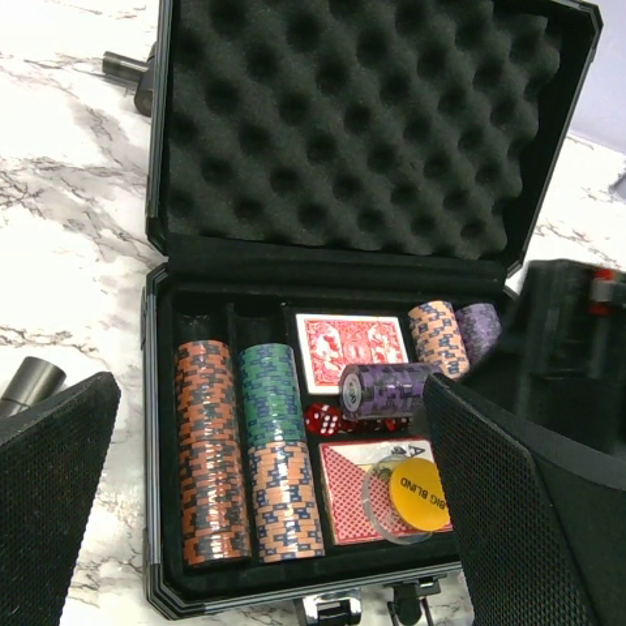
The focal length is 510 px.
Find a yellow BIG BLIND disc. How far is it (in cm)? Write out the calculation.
Position in the image: (416, 494)
Endpoints: (407, 459), (426, 531)
Size in the image = sqrt((426 - 407)^2 + (531 - 459)^2) = 74 px
Real size ≈ 4.6 cm
Depth = focal length * real size / size in the image = 510 * 4.6 / 74 = 31.7 cm
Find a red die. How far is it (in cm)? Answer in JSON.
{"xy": [324, 417], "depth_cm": 36.0}
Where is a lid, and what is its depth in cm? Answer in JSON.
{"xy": [394, 127], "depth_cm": 38.4}
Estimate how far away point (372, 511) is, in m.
0.329
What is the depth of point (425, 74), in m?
0.375
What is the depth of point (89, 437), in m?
0.128
